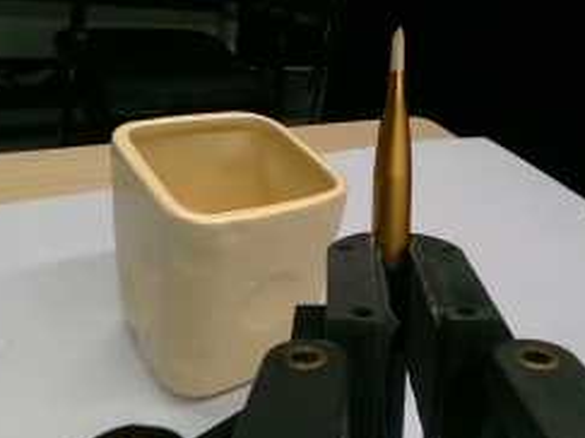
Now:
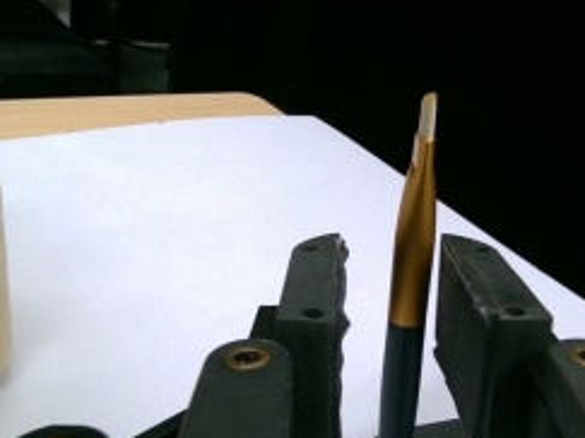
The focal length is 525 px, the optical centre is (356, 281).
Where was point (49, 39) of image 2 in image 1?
[230, 72]
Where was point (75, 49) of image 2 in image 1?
[249, 79]
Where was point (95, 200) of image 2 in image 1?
hidden
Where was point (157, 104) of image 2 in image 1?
[350, 131]
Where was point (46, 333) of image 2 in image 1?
hidden
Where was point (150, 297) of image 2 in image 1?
hidden
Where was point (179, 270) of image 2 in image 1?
hidden
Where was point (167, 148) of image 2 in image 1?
hidden
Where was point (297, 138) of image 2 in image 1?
[474, 159]
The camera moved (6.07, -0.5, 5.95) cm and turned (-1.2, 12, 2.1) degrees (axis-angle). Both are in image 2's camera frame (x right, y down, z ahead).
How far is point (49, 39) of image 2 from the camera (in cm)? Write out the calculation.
Same point in image 1: (230, 72)
Lens distortion: small
With the camera's turn undone = (230, 72) rotated by (1.2, -12, -2.1) degrees = (95, 49)
Parallax in x = 95 - 49 = 46 px
Pixels from centre = 95 - 356 = -261 px
Depth = (focal length × move right - pixels from centre × move ahead) / parallax = (525 × 6.07 - (-261) × 5.95) / 46 = (3186.75 - (-1552.95)) / 46 = 4739.7 / 46 = 103.0 cm
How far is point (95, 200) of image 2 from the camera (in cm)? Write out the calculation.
Same point in image 1: hidden, so can't triangulate
Depth by eye ≈ 33.6 cm
